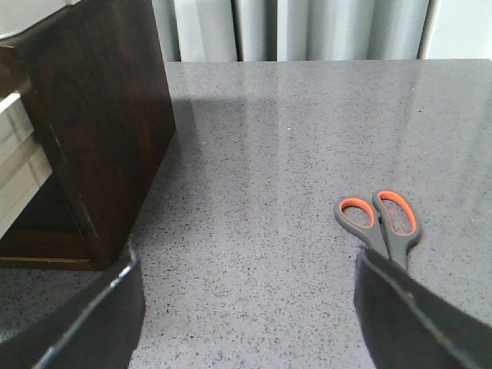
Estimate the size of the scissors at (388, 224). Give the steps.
Real size ≈ 7.8 cm
Edges: (346, 197), (417, 242)
Size in pixels = √((417 − 346)² + (242 − 197)²) = 84 px
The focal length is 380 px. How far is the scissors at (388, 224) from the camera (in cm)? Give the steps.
Distance = focal length × real size ÷ size in pixels = 380 × 7.8 ÷ 84 = 35.3 cm
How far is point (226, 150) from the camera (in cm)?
48.4
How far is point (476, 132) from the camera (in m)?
0.49
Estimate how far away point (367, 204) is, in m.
0.38
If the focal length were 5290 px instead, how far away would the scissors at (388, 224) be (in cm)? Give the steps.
Distance = focal length × real size ÷ size in pixels = 5290 × 7.8 ÷ 84 = 491.2 cm
